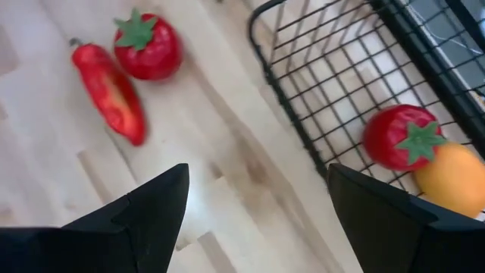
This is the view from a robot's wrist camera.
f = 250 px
Along the line the hand is pointing, how far ahead of the fingertips does the tomato at pixel <400, 136> lie? Reply in plain English. The tomato at pixel <400, 136> lies ahead of the gripper tips, along the gripper axis, by 12.1 cm.
In the gripper's frame of reference, is the pepper at pixel <111, 92> up or down from the jaws' axis, and how much? Reply in plain English. Seen from the wrist camera, the pepper at pixel <111, 92> sits off the gripper axis vertically, at 0.6 cm up.
Sideways adjustment for the orange at pixel <455, 177>? Reply in plain English. The lateral offset of the orange at pixel <455, 177> from the gripper fingertips is 19.4 cm to the right.
Which direction, left or right, aligns the end effector with the pepper at pixel <111, 92>? Reply in plain English. With the gripper as reference, the pepper at pixel <111, 92> sits to the left.
Is the tomato at pixel <400, 136> to the gripper's left or to its right? Reply in plain English. With respect to the fingers, the tomato at pixel <400, 136> is located on the right.
